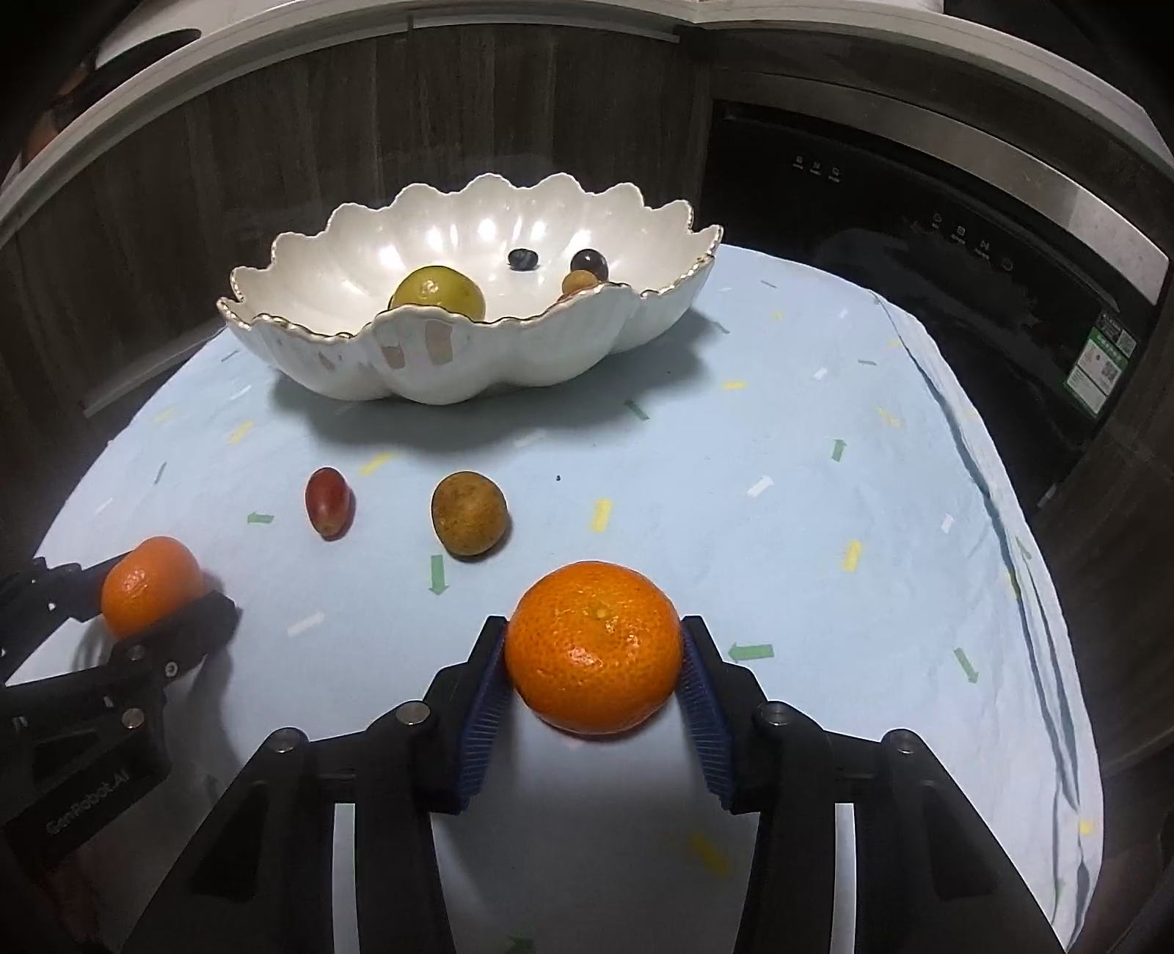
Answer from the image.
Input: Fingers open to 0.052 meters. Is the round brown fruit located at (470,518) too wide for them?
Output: No.
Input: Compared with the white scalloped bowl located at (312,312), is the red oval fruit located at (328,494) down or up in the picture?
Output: down
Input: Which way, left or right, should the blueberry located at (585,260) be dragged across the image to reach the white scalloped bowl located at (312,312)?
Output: left
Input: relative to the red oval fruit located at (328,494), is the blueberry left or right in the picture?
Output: right
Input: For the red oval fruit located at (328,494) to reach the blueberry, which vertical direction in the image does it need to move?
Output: up
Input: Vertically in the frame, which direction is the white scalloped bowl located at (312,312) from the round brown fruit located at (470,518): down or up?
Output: up
